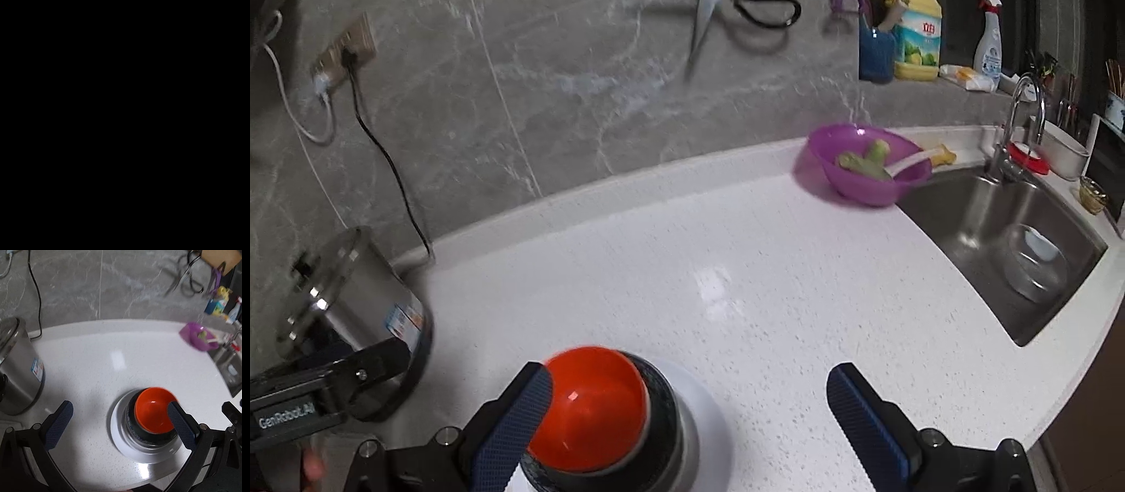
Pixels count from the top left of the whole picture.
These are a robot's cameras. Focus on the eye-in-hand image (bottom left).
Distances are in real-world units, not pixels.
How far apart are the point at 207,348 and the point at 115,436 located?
1.963 feet

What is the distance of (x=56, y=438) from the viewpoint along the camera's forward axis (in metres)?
0.068

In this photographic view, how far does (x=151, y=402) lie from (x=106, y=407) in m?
0.128

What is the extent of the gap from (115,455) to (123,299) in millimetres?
538

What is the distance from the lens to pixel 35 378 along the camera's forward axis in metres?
0.255

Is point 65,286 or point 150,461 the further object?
point 65,286

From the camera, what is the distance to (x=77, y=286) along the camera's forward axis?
30.7cm

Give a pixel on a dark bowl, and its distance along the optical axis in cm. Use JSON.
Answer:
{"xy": [133, 429], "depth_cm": 22.7}

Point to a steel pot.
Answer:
[6, 369]

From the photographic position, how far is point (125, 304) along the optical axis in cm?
42.2

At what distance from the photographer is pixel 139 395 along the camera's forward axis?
24.9cm

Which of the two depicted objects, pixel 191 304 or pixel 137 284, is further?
pixel 191 304

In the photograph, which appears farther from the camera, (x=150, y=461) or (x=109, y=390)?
(x=109, y=390)

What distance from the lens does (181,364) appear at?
45.8cm

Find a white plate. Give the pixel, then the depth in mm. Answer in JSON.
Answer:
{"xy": [116, 436], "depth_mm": 255}

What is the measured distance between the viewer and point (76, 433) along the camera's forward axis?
0.261 meters

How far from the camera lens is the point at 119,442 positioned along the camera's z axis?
0.245 meters

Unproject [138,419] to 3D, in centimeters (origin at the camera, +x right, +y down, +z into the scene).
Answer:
(3.6, 9.8, 21.5)

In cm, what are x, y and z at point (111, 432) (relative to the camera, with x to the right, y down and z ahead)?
(-2.3, 15.6, 26.0)

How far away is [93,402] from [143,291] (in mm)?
460

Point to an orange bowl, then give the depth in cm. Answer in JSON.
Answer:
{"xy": [152, 410], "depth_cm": 27.0}
